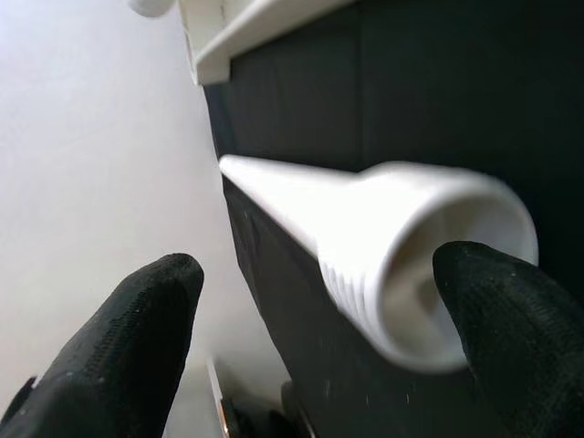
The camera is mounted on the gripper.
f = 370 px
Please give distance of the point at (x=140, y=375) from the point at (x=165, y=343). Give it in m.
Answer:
0.010
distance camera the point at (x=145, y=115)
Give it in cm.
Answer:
53.9
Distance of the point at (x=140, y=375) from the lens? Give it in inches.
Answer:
2.6
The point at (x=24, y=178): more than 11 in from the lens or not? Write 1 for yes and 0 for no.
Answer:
1
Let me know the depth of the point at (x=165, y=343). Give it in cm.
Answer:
7.5
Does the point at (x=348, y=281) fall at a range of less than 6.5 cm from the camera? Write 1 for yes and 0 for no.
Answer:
0
